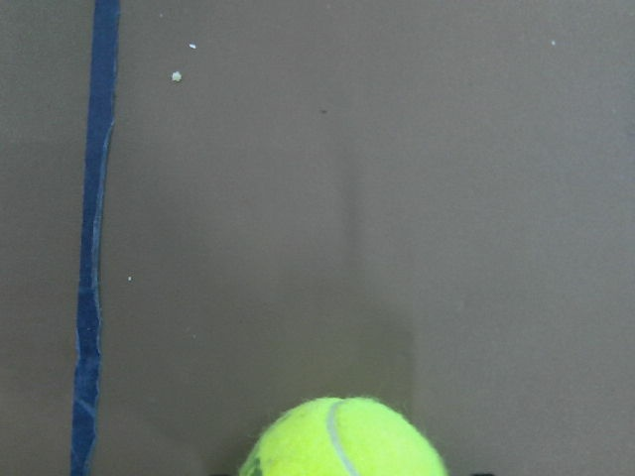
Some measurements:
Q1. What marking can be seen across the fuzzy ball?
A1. A pale curved seam line

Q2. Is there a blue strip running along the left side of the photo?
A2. Yes, there is.

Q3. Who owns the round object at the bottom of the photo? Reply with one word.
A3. Unknown

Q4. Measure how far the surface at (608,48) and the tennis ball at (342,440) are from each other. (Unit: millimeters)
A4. approximately 173 millimetres

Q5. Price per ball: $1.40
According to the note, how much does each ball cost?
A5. $1.40 per ball

